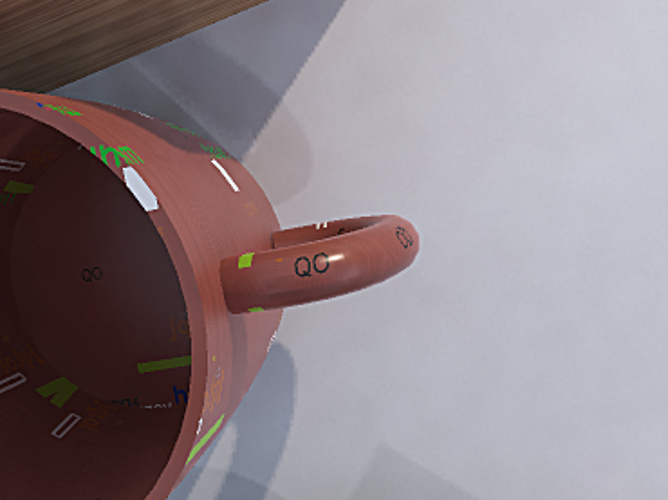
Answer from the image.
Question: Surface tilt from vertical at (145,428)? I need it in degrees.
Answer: 6

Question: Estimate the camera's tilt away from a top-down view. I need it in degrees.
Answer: 11

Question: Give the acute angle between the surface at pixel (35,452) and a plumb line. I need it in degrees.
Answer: 4

